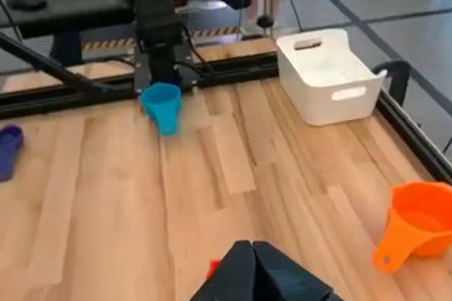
Question: I want the one farther from the camera, the white basket or the orange cup near (427, 209).
Answer: the white basket

Question: Is the width of the blue cup near (161, 97) above 120 mm? Yes or no?
Answer: no

Question: Say the depth of the blue cup near (161, 97).
Answer: 747 mm

